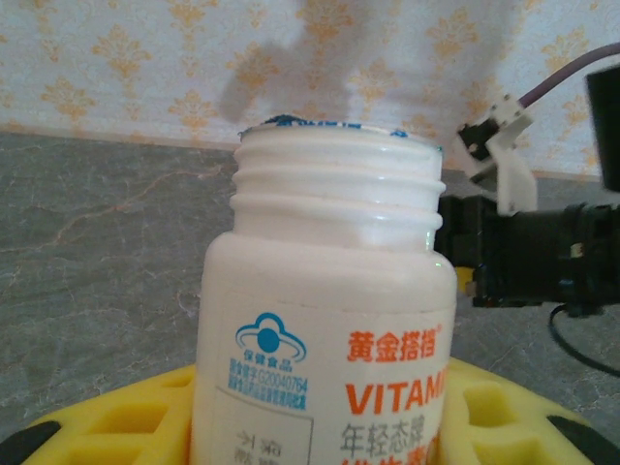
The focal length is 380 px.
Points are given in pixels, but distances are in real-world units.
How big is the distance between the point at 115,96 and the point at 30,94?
9.6 centimetres

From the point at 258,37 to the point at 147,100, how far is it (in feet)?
0.501

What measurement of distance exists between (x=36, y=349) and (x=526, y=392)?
33.0 cm

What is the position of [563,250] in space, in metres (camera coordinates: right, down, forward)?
(0.139, 0.009, 0.204)

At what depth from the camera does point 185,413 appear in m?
0.067

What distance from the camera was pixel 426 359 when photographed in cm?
5.8

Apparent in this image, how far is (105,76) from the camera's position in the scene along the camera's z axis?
1.402 feet

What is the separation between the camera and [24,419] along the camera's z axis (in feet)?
0.830

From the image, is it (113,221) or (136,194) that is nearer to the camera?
(113,221)

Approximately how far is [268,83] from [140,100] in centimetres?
15.4

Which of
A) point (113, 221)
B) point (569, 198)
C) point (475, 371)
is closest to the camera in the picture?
point (475, 371)

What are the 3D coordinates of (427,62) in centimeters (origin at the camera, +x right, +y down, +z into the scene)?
(14.2, -19.8, 43.9)

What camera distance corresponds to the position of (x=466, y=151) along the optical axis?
26.0cm

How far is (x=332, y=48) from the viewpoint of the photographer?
0.422 meters

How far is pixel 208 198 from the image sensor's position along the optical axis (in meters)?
0.420

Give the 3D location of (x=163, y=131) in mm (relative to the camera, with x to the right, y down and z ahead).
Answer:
(-179, -129, 479)

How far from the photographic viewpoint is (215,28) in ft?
1.309

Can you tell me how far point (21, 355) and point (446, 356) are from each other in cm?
32.6

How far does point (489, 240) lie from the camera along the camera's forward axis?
224mm

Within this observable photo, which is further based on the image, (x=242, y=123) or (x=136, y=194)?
(x=242, y=123)

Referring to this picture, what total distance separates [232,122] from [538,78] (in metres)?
0.380

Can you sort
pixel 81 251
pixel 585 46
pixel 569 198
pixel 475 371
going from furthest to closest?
pixel 569 198 → pixel 585 46 → pixel 81 251 → pixel 475 371

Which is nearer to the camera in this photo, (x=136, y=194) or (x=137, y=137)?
(x=136, y=194)
